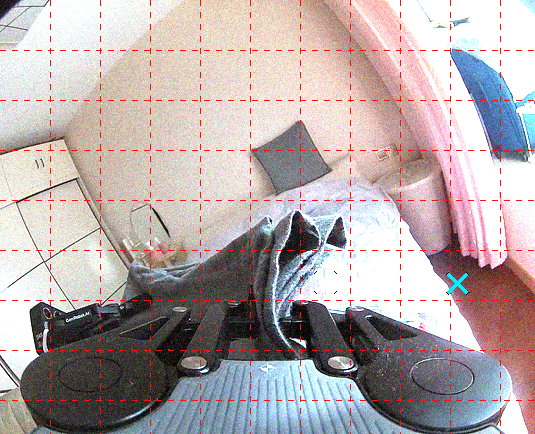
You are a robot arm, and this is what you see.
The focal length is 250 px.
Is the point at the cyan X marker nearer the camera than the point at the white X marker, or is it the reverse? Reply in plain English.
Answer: It's the point at the white X marker.
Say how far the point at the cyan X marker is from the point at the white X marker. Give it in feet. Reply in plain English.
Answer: Best guess: 2.9ft.
